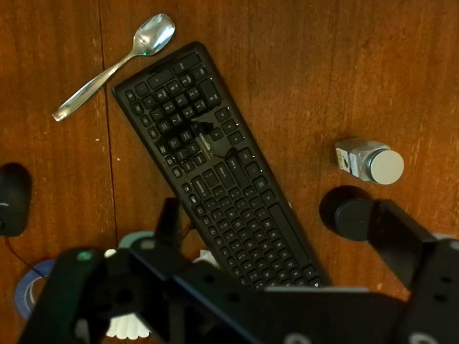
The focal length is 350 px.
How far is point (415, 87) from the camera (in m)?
0.50
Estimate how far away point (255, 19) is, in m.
0.47
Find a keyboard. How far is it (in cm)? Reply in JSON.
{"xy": [223, 176], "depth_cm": 49.6}
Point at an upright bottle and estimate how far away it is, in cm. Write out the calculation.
Location: (355, 155)
Opposite edges: (336, 154), (404, 167)
Apparent size = sqrt((404 - 336)^2 + (167 - 154)^2) = 69 px
Actual size ≈ 9.3 cm
Distance from the camera = focal length * actual size / apparent size = 350 * 9.3 / 69 = 47.2 cm
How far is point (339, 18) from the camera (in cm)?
47.7
